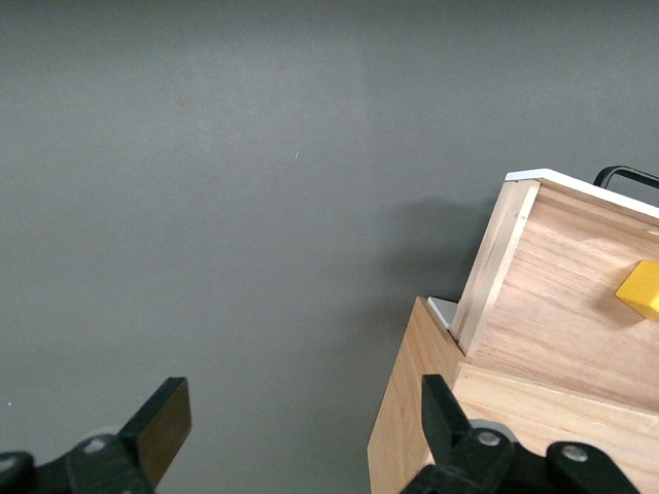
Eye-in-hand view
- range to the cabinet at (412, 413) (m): 0.451
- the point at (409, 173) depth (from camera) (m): 0.527
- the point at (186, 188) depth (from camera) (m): 0.537
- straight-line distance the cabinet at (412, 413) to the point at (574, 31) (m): 0.500
